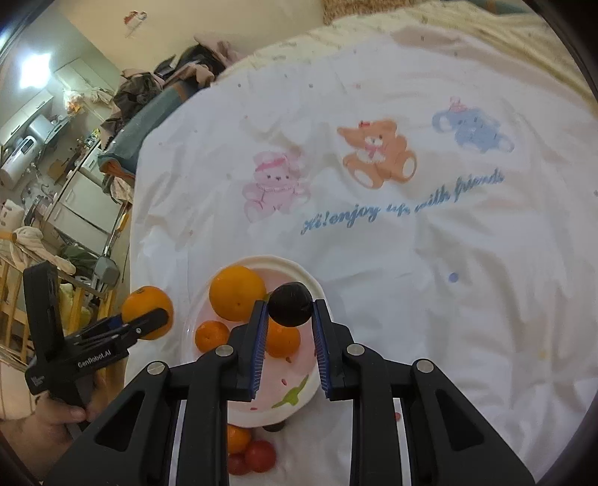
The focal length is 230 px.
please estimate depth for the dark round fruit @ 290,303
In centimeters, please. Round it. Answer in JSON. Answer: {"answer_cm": 12}
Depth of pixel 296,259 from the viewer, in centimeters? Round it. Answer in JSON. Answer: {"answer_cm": 27}
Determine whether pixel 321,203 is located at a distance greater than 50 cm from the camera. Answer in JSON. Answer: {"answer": false}
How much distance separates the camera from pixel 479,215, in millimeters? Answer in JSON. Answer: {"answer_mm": 174}
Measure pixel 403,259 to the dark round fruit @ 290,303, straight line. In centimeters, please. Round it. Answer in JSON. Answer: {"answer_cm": 15}
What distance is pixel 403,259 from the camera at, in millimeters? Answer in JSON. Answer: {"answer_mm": 209}
